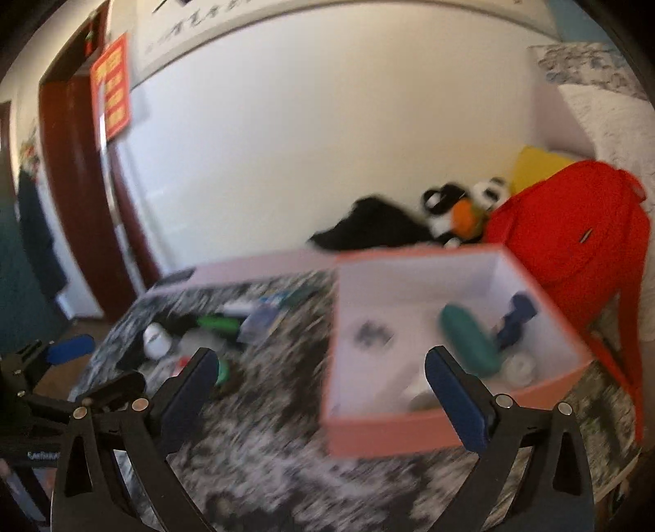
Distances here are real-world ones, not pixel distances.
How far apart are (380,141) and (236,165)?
0.492 m

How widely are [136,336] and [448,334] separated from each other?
0.754 m

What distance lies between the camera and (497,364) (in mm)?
298

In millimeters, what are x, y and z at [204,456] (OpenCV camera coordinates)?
(-180, 273, 282)

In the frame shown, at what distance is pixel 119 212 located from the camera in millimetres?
861

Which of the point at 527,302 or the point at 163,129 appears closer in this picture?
the point at 527,302

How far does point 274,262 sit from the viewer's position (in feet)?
2.546

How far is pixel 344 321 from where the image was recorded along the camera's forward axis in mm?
498

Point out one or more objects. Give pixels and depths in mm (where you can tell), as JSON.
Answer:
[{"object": "orange ball", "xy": [463, 212], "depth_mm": 575}, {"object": "white round lid", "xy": [520, 369], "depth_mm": 286}, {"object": "big red backpack", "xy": [574, 228]}, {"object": "dark teal long case", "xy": [470, 340], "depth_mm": 335}, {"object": "black cloth", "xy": [369, 228], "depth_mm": 776}, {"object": "white round bottle", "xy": [155, 340], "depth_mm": 454}]

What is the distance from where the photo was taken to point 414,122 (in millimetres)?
641

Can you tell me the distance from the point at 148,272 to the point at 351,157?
3.529ft

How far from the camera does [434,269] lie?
454mm

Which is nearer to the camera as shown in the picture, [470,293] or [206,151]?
[470,293]

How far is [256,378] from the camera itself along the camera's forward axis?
41.2 centimetres

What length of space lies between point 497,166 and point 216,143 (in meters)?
0.993

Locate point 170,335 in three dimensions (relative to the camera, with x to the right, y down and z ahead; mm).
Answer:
(-355, 136, 504)

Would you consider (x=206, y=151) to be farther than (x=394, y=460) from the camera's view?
Yes

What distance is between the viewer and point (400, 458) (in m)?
0.257
